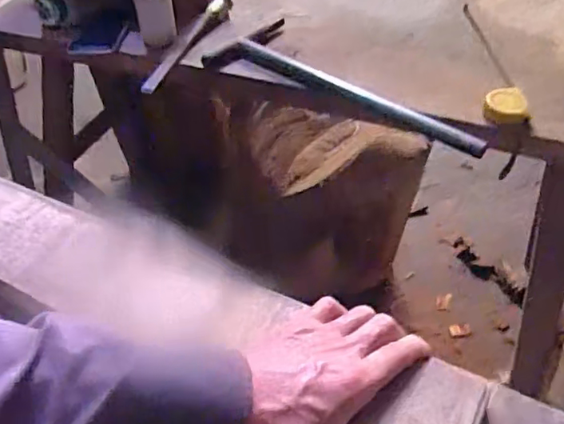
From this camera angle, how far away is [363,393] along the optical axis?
37.3 centimetres

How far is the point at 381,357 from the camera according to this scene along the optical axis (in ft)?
1.31

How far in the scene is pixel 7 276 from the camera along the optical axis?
49.6cm

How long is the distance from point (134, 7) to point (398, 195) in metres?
0.51

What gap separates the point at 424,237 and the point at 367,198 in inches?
13.72

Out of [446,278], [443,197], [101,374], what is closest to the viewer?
[101,374]

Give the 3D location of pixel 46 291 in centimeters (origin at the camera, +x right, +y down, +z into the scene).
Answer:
(-20.5, 7.0, 49.3)

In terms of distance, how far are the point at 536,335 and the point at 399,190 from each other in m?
0.39

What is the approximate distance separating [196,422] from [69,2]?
0.76 m

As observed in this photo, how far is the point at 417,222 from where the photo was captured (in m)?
1.28

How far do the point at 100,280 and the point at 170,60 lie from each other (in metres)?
0.46

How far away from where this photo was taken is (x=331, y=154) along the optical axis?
0.99m

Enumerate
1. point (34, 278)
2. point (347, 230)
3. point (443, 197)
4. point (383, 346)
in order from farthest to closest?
point (443, 197) → point (347, 230) → point (34, 278) → point (383, 346)

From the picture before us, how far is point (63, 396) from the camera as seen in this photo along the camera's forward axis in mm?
320

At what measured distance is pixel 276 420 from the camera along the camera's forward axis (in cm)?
35.7

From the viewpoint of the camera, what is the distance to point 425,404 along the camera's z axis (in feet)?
1.32

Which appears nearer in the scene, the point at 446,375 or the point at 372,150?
the point at 446,375

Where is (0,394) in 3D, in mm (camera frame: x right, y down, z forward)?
(-152, 99, 305)

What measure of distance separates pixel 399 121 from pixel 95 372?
1.774ft

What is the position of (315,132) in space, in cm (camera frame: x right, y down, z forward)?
(6.2, -14.4, 102.9)

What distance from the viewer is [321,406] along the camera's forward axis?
14.43 inches

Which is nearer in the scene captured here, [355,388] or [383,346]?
[355,388]
